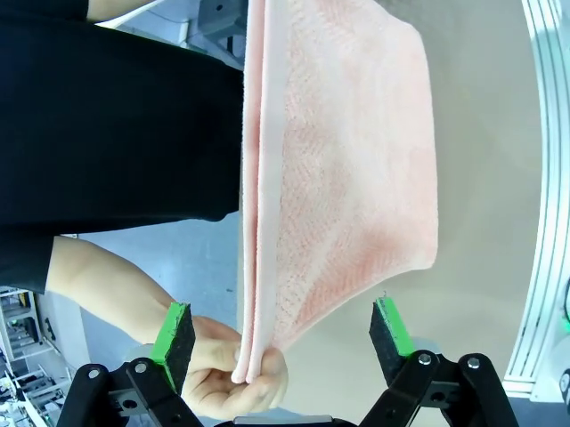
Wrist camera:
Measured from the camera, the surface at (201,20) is 1.314 m away.
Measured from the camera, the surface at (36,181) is 0.382 m away.
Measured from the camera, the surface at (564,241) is 0.501 m away.
